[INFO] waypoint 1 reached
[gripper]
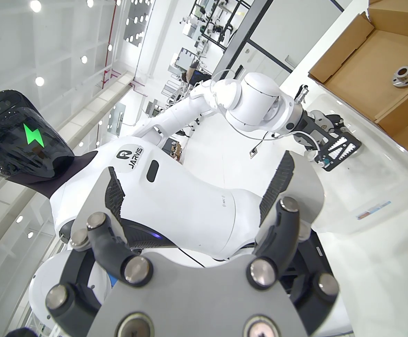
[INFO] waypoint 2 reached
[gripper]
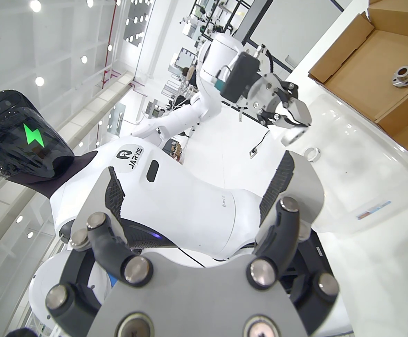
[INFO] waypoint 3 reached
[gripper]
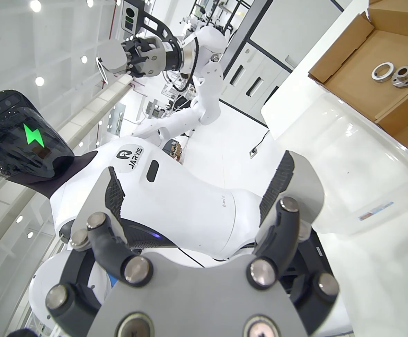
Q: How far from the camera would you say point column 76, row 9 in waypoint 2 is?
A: approximately 291.1 centimeters
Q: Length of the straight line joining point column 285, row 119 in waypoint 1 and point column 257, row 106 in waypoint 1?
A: approximately 6.4 centimeters
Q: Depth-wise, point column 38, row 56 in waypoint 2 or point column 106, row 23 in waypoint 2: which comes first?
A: point column 38, row 56 in waypoint 2
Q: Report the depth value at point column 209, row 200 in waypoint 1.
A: approximately 47.4 centimeters
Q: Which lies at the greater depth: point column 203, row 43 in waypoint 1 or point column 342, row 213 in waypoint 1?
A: point column 203, row 43 in waypoint 1
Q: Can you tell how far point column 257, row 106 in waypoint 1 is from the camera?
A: approximately 30.6 centimeters
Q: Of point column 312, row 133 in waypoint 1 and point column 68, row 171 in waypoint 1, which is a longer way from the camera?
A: point column 68, row 171 in waypoint 1
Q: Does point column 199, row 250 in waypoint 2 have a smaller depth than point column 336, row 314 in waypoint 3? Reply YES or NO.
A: NO
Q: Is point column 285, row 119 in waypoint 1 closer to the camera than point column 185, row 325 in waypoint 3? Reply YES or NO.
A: NO
